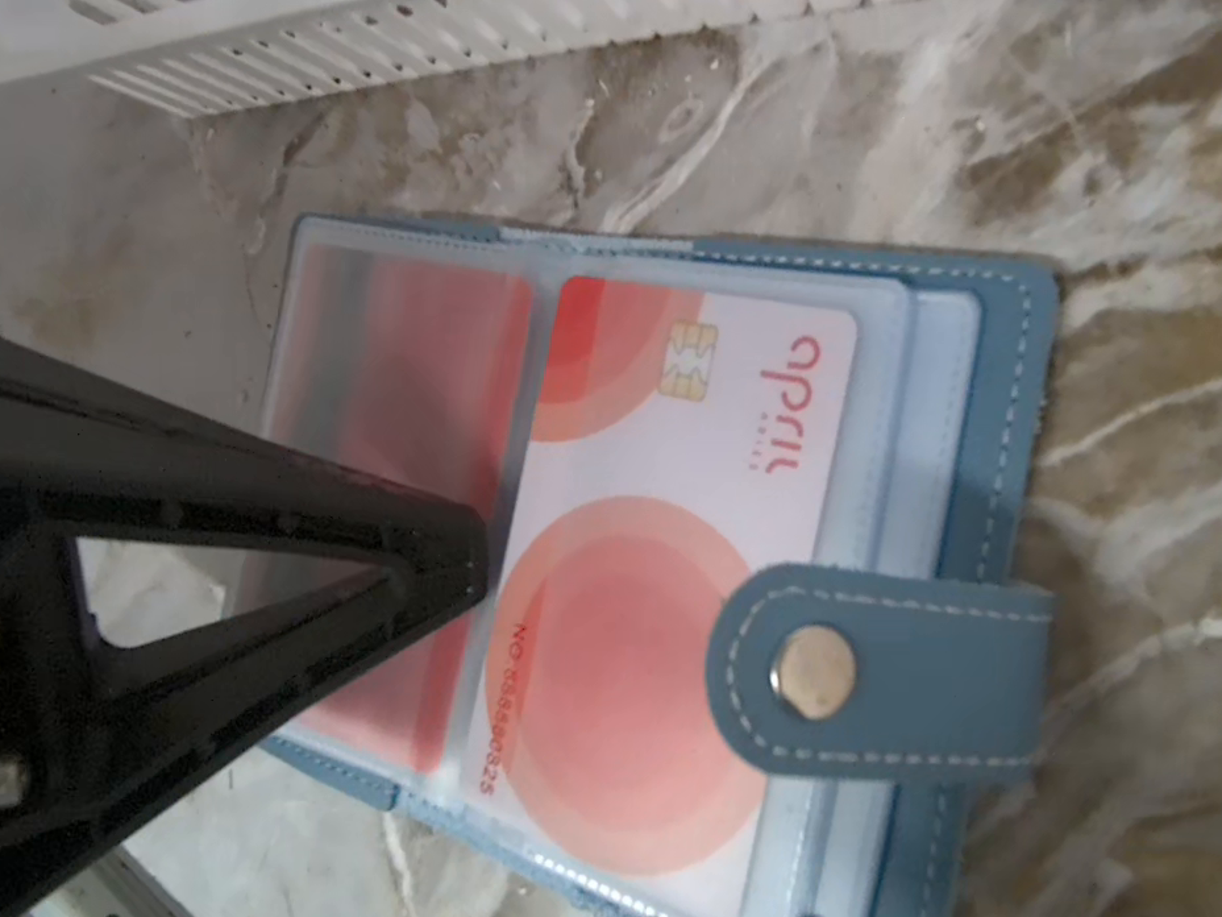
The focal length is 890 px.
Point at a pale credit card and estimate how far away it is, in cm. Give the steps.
Pixel: (640, 667)
Edges: (594, 869), (713, 293)
Span in pixels = √((713 − 594)² + (869 − 293)²) = 588 px
Real span ≈ 8.6 cm
Depth = focal length × real span ÷ span in pixels = 890 × 8.6 ÷ 588 = 13.0 cm
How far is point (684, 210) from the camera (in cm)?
15.4
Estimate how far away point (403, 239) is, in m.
0.173
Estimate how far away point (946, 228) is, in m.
0.132
